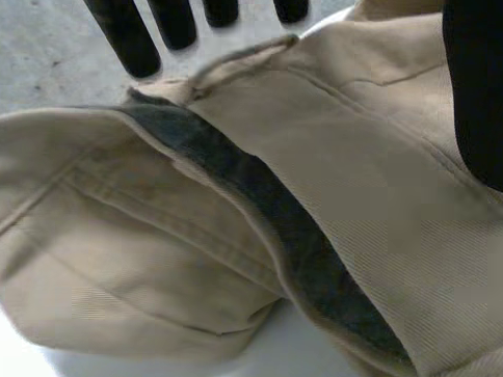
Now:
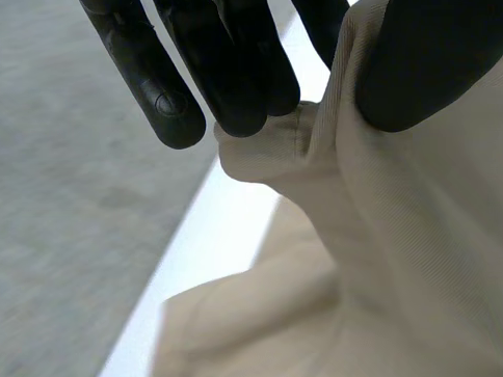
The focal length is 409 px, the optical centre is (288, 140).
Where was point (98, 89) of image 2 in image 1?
[75, 26]
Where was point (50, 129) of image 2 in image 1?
[0, 44]
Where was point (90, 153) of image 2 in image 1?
[36, 89]
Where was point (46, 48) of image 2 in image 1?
out of view
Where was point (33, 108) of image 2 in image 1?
out of view
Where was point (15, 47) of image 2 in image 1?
out of view
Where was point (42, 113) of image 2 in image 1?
out of view
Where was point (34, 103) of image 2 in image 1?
out of view
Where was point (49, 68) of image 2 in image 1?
out of view
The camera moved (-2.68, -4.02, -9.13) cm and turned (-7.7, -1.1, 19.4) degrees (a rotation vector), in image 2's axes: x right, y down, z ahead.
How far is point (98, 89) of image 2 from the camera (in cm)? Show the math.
Same point in image 1: (75, 26)
Lens distortion: small
Corrected for the turn = (75, 26) rotated by (7.7, 1.1, -19.4) degrees = (42, 46)
Disparity in x = 42 - 98 = -56 px
Pixels from centre = 42 - 288 = -246 px
Depth = (focal length * move right - pixels from centre * move ahead) / disparity = (409 * (-2.68) - (-246) * (-9.13)) / (-56) = (-1096.12 - 2245.98) / (-56) = -3342.1 / (-56) = 59.7 cm
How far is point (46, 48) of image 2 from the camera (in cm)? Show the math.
Same point in image 1: out of view, so can't triangulate
Estimated depth: about 55.2 cm
